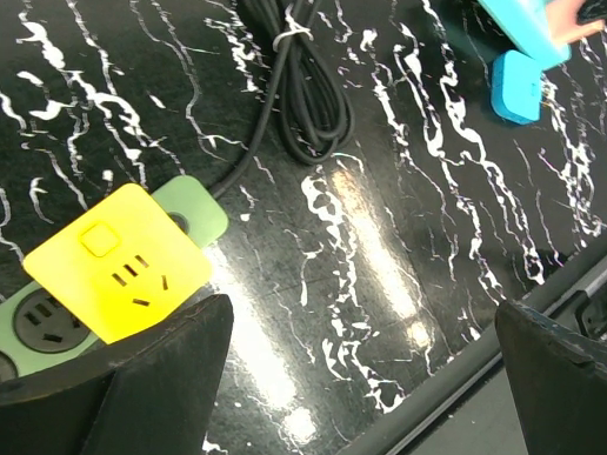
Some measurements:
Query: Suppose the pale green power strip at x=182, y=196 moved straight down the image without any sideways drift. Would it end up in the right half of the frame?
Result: no
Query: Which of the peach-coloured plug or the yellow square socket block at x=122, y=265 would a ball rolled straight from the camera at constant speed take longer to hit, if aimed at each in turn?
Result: the peach-coloured plug
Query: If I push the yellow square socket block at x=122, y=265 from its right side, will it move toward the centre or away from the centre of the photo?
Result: away from the centre
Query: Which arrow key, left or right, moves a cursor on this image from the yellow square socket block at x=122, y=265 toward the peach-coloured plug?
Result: right
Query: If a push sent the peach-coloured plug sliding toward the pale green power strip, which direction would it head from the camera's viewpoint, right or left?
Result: left
